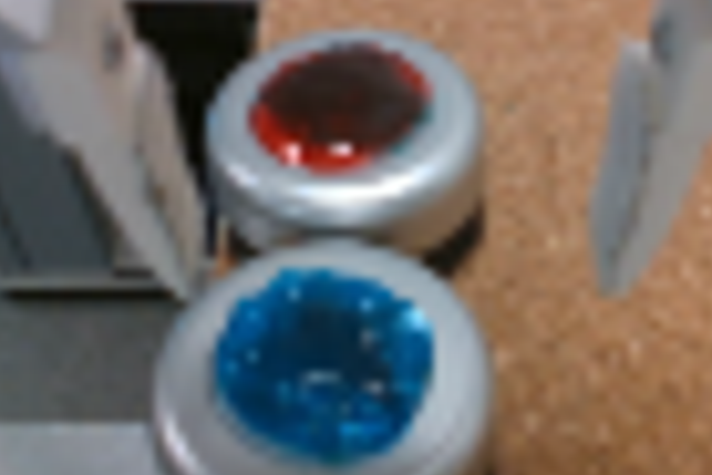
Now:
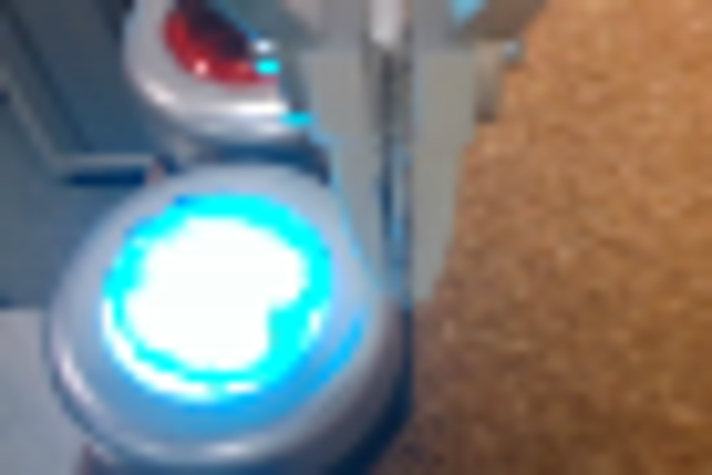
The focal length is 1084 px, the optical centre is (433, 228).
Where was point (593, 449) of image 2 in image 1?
out of view
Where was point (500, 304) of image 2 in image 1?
[577, 395]
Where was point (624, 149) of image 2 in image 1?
[681, 249]
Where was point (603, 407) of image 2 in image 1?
out of view
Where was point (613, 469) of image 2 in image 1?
out of view
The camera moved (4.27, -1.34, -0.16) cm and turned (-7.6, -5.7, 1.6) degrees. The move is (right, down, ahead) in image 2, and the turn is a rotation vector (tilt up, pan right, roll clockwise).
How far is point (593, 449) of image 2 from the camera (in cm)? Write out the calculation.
In image 1: out of view, so can't triangulate
Depth by eye ≈ 22.8 cm
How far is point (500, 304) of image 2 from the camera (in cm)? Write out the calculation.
In image 1: (577, 395)
Lens distortion: small
With the camera's turn undone = (577, 395) rotated by (7.6, 5.7, -1.6) degrees = (689, 246)
Shift in x = 689 − 500 = 189 px
Pixels from centre = 689 − 433 = 256 px
Depth = (focal length × move right − pixels from centre × move ahead) ÷ shift = (1084 × 4.27 − 256 × (-0.16)) ÷ 189 = (4628.68 − (-40.96)) ÷ 189 = 4669.64 ÷ 189 = 24.7 cm
